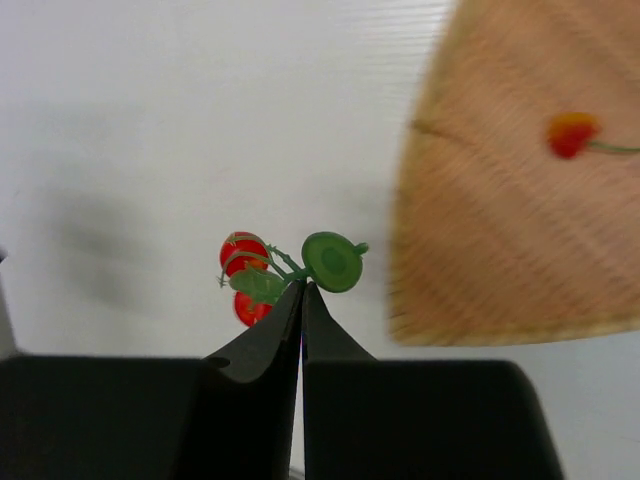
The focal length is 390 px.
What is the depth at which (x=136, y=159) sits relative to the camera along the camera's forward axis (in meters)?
0.366

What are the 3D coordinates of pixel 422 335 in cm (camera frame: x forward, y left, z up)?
(29.7, -7.8, -6.8)

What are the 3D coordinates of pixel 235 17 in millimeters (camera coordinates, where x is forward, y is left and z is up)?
(282, 62, 166)

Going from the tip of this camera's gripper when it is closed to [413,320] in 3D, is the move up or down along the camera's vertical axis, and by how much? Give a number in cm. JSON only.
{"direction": "down", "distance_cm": 4.0}

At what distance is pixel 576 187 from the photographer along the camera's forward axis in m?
0.218

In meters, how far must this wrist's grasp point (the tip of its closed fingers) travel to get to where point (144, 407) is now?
0.119

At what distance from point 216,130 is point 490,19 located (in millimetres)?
210

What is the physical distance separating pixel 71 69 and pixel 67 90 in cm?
2.2

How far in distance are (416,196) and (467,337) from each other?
110mm

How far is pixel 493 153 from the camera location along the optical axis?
23.1cm

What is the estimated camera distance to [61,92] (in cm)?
37.6

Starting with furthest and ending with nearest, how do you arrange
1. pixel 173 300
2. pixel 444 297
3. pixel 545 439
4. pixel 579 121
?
pixel 173 300
pixel 444 297
pixel 579 121
pixel 545 439

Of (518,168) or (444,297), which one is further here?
(444,297)

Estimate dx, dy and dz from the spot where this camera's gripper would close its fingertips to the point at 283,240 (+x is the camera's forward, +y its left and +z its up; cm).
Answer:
(17.7, 2.4, 2.1)

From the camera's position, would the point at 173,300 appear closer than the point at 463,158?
No

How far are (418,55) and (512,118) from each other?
2.72 inches

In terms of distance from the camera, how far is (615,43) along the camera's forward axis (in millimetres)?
194

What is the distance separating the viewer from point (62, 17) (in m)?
0.345

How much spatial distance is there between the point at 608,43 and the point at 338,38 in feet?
0.496

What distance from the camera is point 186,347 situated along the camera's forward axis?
422 mm

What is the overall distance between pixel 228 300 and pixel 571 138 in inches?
11.78

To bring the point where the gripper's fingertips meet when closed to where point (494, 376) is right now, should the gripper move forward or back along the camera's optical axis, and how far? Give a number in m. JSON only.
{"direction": "back", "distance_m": 0.116}

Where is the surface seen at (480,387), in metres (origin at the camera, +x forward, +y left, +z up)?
(0.032, -0.013, -0.012)

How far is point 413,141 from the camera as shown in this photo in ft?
0.832

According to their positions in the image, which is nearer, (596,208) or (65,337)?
(596,208)

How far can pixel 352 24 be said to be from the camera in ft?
0.824

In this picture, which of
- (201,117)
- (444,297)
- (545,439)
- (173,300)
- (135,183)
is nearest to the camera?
(545,439)
